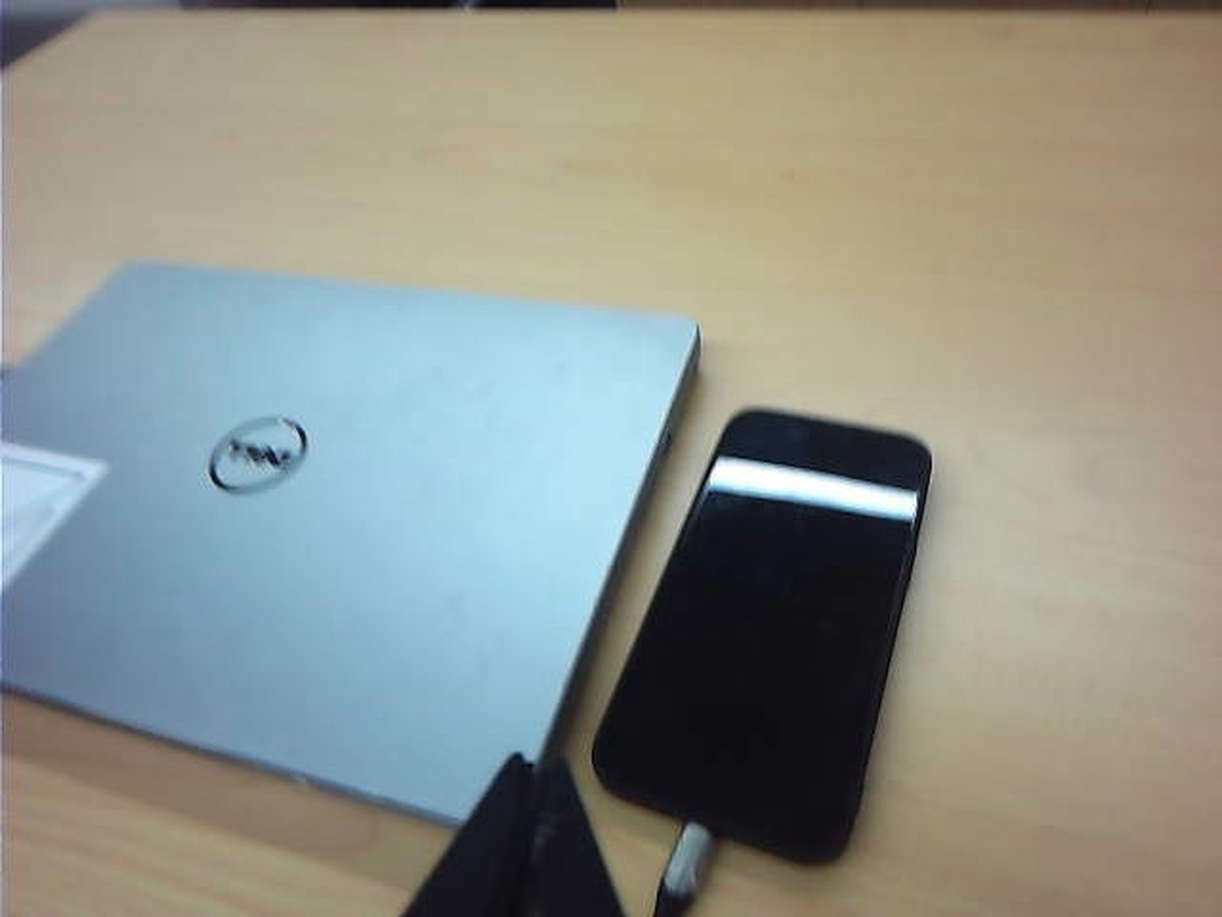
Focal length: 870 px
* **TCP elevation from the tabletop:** 17cm
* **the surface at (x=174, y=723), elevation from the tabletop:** 2cm
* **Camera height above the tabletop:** 27cm
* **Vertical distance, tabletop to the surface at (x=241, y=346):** 2cm
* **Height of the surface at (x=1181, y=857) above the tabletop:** 0cm
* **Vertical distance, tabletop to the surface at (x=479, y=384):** 2cm
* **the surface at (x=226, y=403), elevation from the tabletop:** 2cm
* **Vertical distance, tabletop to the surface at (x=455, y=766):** 2cm
